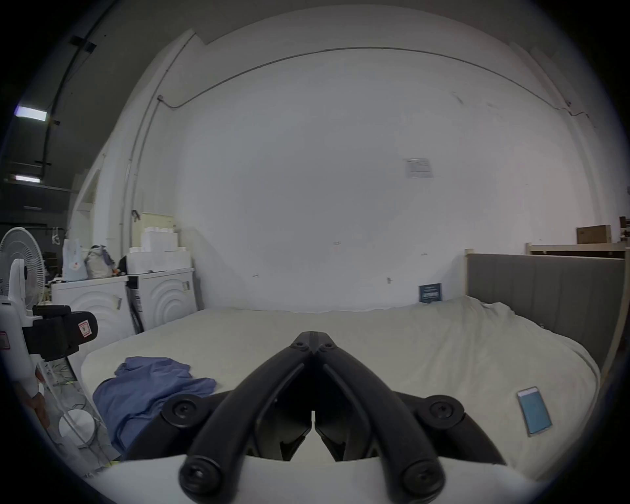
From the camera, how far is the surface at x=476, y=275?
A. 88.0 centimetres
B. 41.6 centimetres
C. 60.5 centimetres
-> A. 88.0 centimetres
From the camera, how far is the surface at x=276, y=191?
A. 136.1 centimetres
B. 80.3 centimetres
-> A. 136.1 centimetres
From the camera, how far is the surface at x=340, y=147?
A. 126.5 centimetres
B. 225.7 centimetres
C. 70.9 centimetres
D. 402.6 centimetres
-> A. 126.5 centimetres
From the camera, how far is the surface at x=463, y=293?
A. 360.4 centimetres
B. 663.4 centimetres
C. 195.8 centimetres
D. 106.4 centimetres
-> D. 106.4 centimetres
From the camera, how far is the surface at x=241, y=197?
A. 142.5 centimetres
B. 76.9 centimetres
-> A. 142.5 centimetres
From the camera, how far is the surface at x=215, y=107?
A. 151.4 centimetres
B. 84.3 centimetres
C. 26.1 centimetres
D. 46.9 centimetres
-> A. 151.4 centimetres
